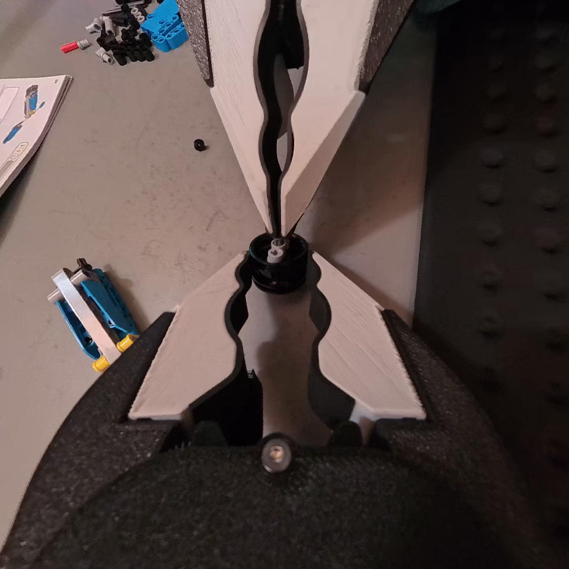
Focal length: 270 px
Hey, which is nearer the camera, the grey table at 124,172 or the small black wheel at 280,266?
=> Pretty sure it's the small black wheel.
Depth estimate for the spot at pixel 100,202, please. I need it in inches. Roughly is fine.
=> Depth: 8 inches.
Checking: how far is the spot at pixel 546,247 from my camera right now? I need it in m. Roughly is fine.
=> It's about 0.13 metres away.
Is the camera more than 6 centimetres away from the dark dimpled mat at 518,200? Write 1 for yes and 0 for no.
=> 1
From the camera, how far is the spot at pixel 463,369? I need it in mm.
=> Around 119 millimetres.
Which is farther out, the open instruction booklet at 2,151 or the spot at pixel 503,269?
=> Farther: the open instruction booklet at 2,151
